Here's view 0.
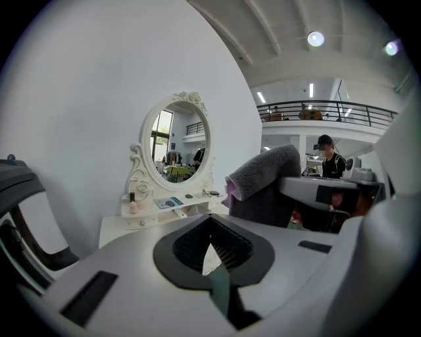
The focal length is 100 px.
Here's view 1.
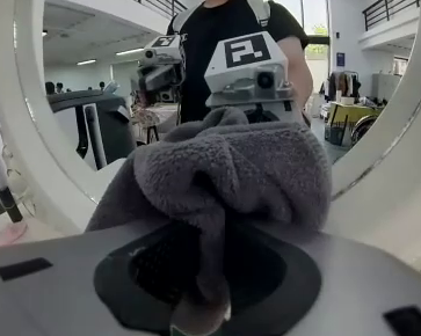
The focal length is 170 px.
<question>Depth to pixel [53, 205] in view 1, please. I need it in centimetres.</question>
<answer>15.2</answer>
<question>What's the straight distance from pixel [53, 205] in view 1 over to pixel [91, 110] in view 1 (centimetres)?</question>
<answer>72.2</answer>
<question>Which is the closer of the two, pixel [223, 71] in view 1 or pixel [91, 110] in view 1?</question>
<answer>pixel [223, 71] in view 1</answer>
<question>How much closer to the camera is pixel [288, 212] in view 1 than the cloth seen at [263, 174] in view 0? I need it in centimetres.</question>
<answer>2.9</answer>
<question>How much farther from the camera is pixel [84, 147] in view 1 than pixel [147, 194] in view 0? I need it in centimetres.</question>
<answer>18.8</answer>
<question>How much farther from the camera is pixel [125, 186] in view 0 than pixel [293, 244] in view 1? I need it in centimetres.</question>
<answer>34.8</answer>
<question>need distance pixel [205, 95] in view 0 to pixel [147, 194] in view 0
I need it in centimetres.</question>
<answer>81.2</answer>
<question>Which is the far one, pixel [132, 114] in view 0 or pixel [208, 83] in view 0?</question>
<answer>pixel [208, 83] in view 0</answer>
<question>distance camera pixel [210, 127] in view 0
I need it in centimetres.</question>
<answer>76.7</answer>
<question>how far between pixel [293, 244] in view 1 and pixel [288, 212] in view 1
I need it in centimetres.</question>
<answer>2.4</answer>
